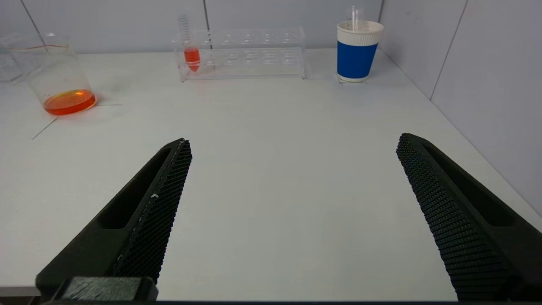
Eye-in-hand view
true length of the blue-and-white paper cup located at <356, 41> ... 108 millimeters
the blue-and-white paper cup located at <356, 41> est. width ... 64 millimeters
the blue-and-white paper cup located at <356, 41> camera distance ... 451 millimeters
